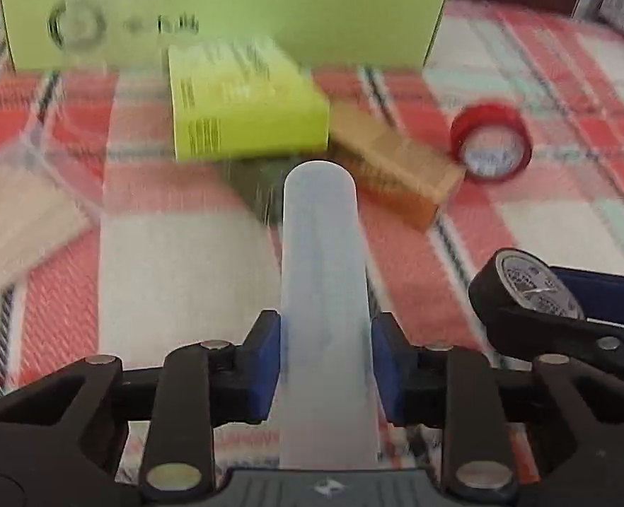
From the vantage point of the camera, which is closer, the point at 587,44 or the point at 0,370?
the point at 0,370

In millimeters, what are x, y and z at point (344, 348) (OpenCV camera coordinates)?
(9, 27, 146)

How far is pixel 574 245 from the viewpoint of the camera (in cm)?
27.5

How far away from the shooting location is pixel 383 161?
25.1 cm

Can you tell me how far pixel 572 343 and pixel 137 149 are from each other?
0.222m

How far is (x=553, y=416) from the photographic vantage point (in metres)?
0.081

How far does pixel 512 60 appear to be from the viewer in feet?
1.298

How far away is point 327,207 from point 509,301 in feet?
0.239

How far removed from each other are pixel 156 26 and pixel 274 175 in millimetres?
132

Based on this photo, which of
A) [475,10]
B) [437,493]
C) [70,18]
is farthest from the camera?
[475,10]

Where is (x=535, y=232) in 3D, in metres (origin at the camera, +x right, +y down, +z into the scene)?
(0.125, -0.010, 0.276)

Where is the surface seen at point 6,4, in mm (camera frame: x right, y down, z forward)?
(-179, -138, 241)

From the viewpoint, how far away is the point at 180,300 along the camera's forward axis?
213 millimetres

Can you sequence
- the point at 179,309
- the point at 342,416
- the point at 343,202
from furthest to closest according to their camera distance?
the point at 179,309
the point at 343,202
the point at 342,416

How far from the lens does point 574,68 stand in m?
0.410

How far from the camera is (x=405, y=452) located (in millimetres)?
184

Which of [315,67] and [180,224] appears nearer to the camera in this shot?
[180,224]

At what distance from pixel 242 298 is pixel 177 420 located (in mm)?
141

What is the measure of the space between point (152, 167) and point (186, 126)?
5.8cm

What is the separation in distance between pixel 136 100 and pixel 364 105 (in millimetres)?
140

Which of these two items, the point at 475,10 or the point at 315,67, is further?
the point at 475,10

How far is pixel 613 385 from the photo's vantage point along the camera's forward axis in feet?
0.276

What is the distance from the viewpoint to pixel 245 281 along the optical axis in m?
0.224
